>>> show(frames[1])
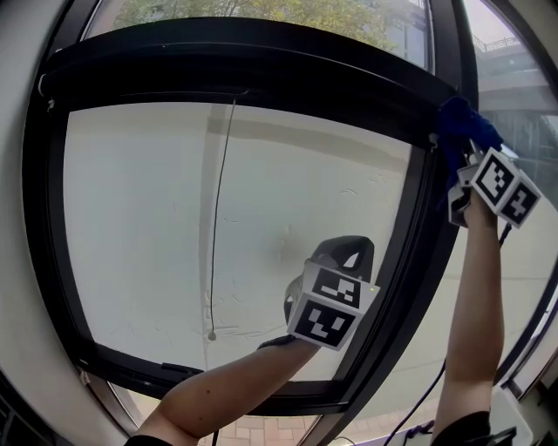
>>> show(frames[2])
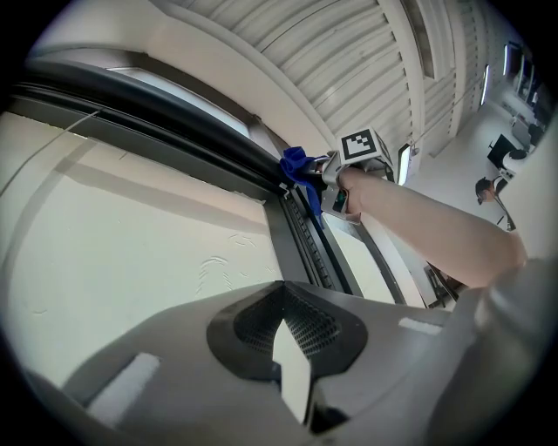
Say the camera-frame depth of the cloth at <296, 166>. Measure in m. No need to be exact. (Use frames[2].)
0.26

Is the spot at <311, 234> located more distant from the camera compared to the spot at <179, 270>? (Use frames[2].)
yes

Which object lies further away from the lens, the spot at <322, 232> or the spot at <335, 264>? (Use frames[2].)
spot at <322, 232>

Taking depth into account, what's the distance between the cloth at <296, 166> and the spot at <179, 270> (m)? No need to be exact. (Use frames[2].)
0.27

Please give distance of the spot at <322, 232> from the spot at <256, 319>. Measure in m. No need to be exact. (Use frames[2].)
0.21

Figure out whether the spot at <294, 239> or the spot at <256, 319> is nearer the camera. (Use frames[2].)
spot at <256, 319>

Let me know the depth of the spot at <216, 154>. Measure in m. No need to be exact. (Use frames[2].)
0.18

